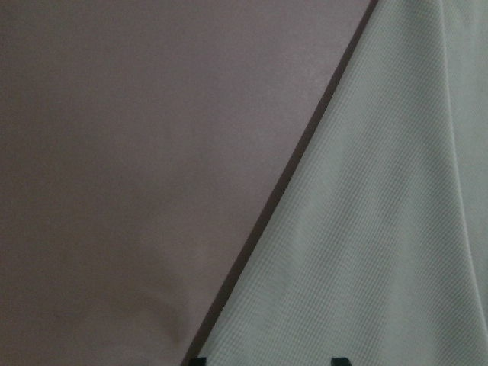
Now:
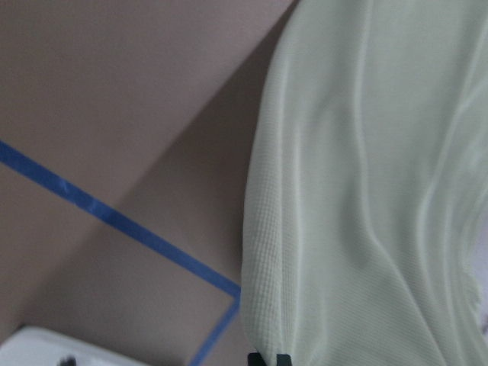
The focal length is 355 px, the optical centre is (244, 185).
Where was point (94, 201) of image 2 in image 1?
out of view
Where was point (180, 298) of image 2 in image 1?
out of view
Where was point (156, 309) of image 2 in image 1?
out of view
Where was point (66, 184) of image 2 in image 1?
out of view
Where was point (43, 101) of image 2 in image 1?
out of view
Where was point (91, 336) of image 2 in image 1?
out of view
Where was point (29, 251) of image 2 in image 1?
out of view
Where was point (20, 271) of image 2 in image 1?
out of view
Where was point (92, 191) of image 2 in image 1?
out of view
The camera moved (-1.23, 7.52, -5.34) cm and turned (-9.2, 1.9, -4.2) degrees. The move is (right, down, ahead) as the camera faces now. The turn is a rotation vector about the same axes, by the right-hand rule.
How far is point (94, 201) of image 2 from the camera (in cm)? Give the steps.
Match in image 1: out of view, so can't triangulate
Estimated depth ≈ 20.3 cm
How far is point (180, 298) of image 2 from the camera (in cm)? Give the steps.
Match in image 1: out of view, so can't triangulate
Estimated depth ≈ 23.9 cm
